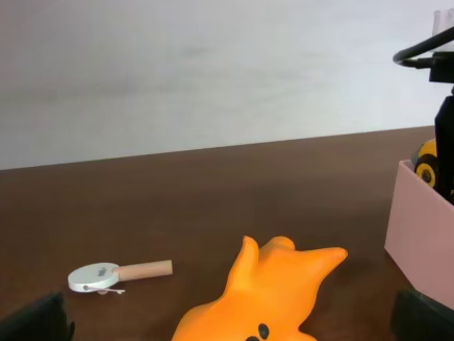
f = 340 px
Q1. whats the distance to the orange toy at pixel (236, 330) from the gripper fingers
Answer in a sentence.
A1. The separation between the fingertips and the orange toy at pixel (236, 330) measures 13.1 cm.

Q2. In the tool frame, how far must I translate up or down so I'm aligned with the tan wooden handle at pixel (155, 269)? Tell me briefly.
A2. You'd move 15.1 cm down.

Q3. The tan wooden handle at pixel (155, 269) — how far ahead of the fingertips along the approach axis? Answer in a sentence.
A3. Projected onto the approach axis, the distance from the fingertips to the tan wooden handle at pixel (155, 269) comes to 19.9 cm.

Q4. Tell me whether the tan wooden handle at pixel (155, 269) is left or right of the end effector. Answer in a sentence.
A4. For alignment with the tan wooden handle at pixel (155, 269), the direction of travel is left.

